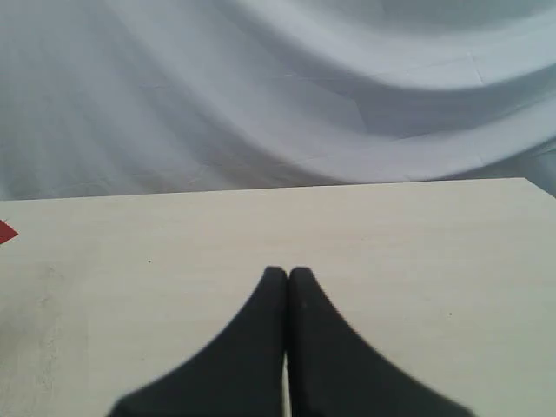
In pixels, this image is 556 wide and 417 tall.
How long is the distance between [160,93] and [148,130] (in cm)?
10.4

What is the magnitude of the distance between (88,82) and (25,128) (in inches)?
7.58

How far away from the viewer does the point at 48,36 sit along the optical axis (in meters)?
0.985

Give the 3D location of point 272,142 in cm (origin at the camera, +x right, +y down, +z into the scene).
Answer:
(-1.3, -13.8, 120.2)

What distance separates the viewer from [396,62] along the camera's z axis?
1.182m

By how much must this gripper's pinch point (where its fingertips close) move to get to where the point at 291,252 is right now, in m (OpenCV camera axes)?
(0.016, 0.042, 0.412)

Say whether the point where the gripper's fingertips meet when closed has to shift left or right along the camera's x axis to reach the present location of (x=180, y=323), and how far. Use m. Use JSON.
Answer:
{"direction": "left", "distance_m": 0.096}

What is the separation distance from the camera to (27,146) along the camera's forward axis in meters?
1.080

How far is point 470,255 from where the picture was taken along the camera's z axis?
1.699 ft

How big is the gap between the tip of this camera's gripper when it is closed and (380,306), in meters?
0.344

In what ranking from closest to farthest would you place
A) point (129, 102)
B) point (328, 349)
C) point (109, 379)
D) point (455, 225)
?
1. point (328, 349)
2. point (109, 379)
3. point (455, 225)
4. point (129, 102)

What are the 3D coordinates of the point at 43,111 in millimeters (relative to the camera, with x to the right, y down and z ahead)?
(-568, -194, 1054)

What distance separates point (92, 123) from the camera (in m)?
1.093

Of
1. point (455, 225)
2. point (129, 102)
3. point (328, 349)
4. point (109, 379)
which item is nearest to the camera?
point (328, 349)

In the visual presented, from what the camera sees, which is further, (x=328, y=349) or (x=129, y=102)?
(x=129, y=102)

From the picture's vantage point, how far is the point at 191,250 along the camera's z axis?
0.540 meters

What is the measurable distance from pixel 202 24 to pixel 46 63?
1.229ft

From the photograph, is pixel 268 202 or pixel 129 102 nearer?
pixel 268 202

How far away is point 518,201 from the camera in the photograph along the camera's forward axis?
653mm

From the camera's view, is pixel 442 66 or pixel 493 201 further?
pixel 442 66

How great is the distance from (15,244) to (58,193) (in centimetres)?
63.6

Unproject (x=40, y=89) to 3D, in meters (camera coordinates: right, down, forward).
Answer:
(-0.563, -0.243, 1.030)

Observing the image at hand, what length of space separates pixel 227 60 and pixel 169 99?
0.584 ft

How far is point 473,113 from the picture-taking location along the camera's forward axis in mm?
1294

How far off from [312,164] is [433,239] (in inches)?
28.37

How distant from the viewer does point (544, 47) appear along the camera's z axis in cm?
124.7

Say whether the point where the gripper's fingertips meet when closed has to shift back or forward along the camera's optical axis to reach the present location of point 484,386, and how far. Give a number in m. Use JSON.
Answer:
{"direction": "forward", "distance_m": 0.226}
